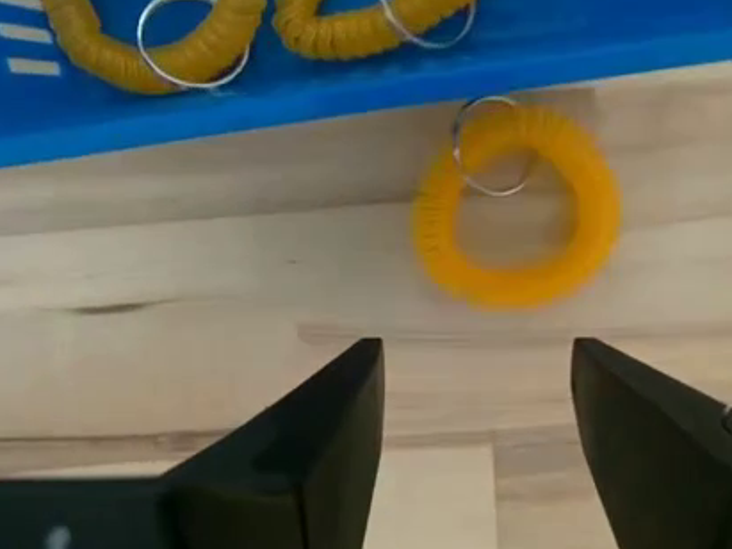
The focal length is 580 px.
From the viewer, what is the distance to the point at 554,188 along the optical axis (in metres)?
0.143

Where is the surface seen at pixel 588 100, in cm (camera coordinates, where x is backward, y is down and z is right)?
(-13.8, -4.3, 5.6)

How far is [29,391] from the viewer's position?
16.9 centimetres

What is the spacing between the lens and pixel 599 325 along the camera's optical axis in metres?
0.152

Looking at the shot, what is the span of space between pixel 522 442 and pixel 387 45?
113 mm

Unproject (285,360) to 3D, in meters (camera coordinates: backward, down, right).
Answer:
(-0.162, 0.024, -0.021)

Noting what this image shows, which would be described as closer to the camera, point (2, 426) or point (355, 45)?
point (355, 45)

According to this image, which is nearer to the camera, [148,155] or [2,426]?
[148,155]

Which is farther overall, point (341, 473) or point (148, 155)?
point (148, 155)

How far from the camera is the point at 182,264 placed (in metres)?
0.157

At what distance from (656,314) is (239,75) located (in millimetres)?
124

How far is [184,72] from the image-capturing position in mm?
136

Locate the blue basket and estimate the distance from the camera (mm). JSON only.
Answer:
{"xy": [691, 6], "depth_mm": 92}

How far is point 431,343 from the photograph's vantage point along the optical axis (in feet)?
0.515

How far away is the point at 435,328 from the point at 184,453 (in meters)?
0.081

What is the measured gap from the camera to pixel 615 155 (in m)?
0.141

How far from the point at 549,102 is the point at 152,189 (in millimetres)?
102

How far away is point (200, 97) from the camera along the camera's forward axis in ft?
0.459
